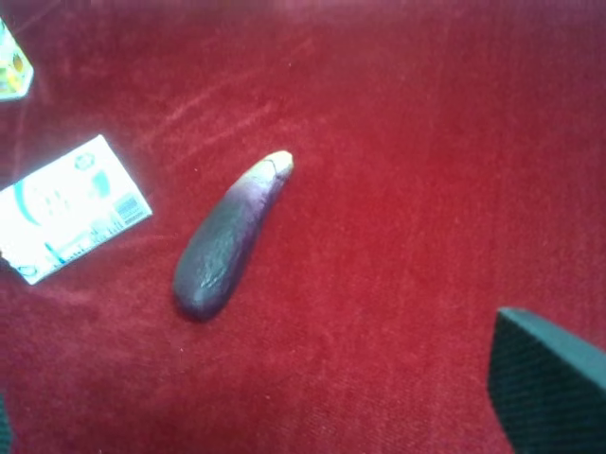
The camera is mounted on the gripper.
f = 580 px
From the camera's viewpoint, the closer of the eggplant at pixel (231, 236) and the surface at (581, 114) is the eggplant at pixel (231, 236).
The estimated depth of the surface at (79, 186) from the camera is 44.3 cm.
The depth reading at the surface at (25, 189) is 44.1 cm.
